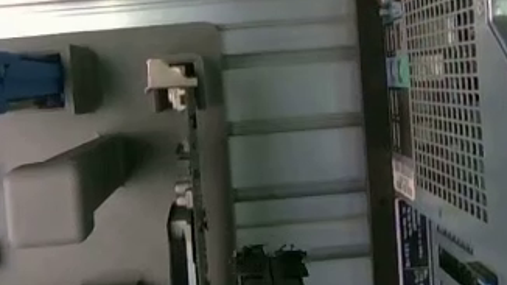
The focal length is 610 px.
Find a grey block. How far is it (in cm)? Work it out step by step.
Position in the image: (55, 197)
Endpoints: (62, 155), (70, 243)
Size in pixels = sqrt((70 - 62)^2 + (243 - 155)^2) = 88 px
Physical size ≈ 3.3 cm
Distance from the camera = focal length * physical size / size in pixels = 610 * 3.3 / 88 = 22.9 cm
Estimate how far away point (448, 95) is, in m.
0.259
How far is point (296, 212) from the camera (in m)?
0.368
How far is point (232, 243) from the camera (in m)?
0.364
